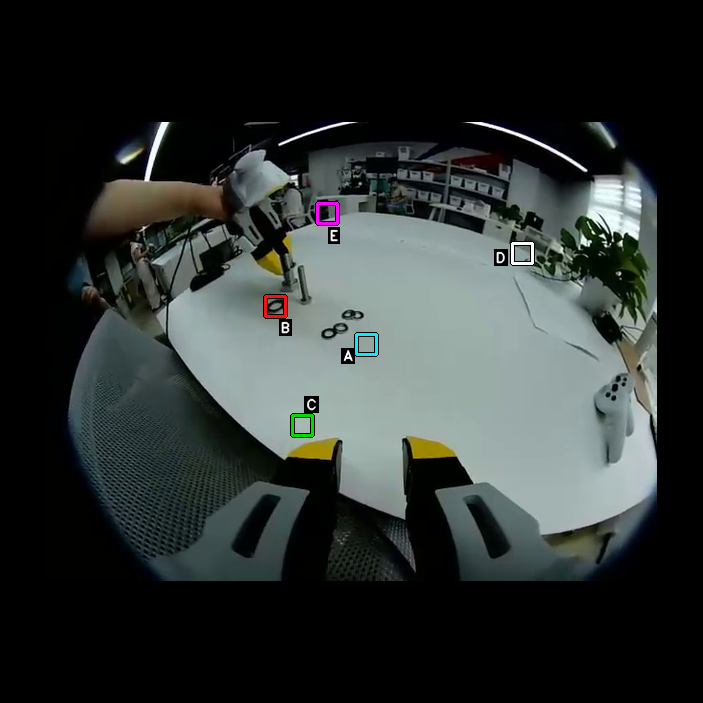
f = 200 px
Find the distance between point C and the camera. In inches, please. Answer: 6.3
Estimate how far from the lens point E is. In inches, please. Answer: 129.6
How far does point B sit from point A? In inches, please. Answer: 6.6
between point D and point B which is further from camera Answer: point D
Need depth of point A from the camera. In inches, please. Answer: 9.0
